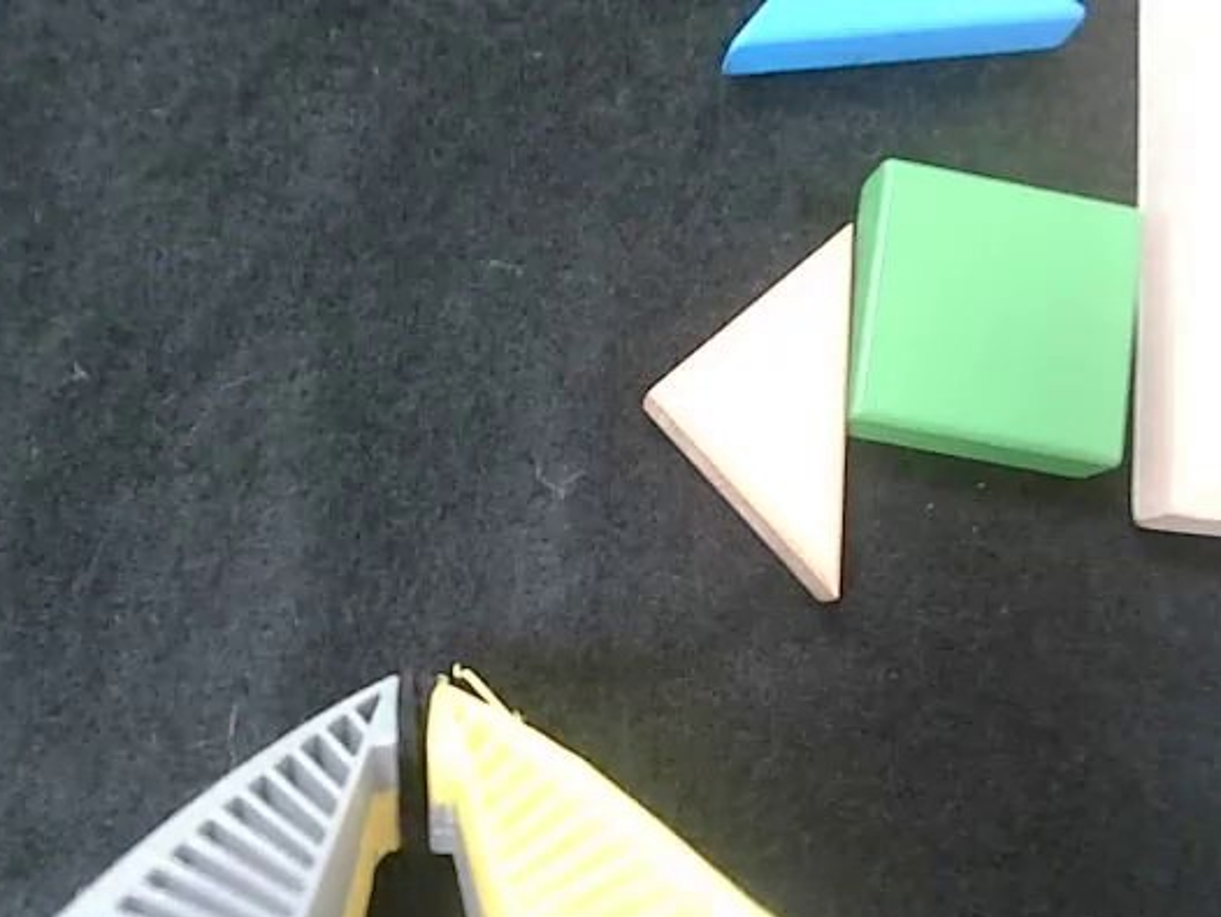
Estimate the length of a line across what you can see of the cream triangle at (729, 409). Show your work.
Physical size ≈ 2.6 cm
Edge pixels: (643, 407), (843, 413)
Size in pixels = sqrt((843 - 643)^2 + (413 - 407)^2) = 200 px
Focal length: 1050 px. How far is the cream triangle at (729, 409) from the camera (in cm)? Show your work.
Depth = focal length * physical size / size in pixels = 1050 * 2.6 / 200 = 13.7 cm
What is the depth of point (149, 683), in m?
0.14
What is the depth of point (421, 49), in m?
0.14
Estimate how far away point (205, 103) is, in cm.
14.3
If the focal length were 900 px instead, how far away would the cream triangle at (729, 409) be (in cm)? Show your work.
Depth = focal length * physical size / size in pixels = 900 * 2.6 / 200 = 11.7 cm
